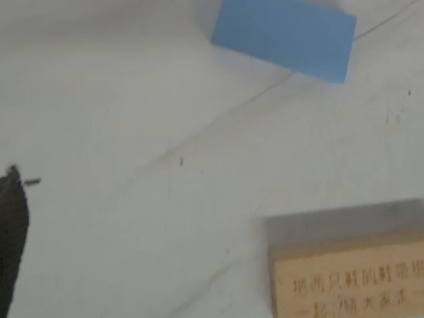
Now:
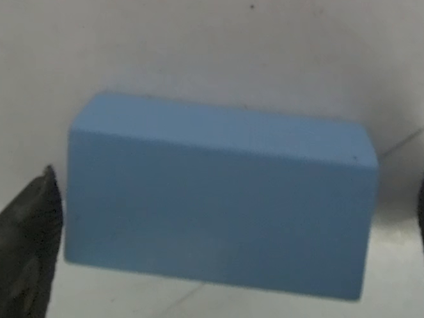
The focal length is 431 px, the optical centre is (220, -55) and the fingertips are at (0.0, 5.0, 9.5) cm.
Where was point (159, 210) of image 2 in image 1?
[263, 18]
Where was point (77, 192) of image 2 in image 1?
[224, 10]
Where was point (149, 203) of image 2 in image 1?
[259, 15]
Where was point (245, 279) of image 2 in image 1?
[293, 66]
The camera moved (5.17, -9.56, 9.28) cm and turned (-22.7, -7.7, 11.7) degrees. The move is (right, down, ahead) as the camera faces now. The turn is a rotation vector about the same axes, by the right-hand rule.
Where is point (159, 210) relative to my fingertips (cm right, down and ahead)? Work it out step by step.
Same point in image 1: (263, 18)
Lens distortion: small
Without the rotation = (263, 18) rotated by (22.7, 7.7, -11.7) degrees = (321, -172)
Parallax in y = -172 − 210 = -382 px
Pixels from centre = -172 − (-55) = -117 px
Depth = (focal length × move down − pixels from centre × move ahead) ÷ parallax = (431 × (-9.56) − (-117) × 9.28) ÷ (-382) = (-4120.36 − (-1085.76)) ÷ (-382) = -3034.6 ÷ (-382) = 7.9 cm
Right of the camera ≈ -1.1 cm
Down from the camera ≈ 4.6 cm
Offset = (right, down, depth) − fingertips = (-1.1, 4.6, 7.9) − (0.0, 5.0, 9.5) = (-1.1, -0.4, -1.6) cm
Between the fingers? maybe
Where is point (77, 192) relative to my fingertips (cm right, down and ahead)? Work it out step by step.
Same point in image 1: (224, 10)
Lens distortion: small
Without the rotation = (224, 10) rotated by (22.7, 7.7, -11.7) degrees = (279, -171)
Parallax in y = -171 − 192 = -363 px
Pixels from centre = -171 − (-55) = -116 px
Depth = (focal length × move down − pixels from centre × move ahead) ÷ parallax = (431 × (-9.56) − (-116) × 9.28) ÷ (-363) = (-4120.36 − (-1076.48)) ÷ (-363) = -3043.88 ÷ (-363) = 8.4 cm
Right of the camera ≈ -2.8 cm
Down from the camera ≈ 4.5 cm
Offset = (right, down, depth) − fingertips = (-2.8, 4.5, 8.4) − (0.0, 5.0, 9.5) = (-2.8, -0.5, -1.1) cm
Between the fingers? maybe
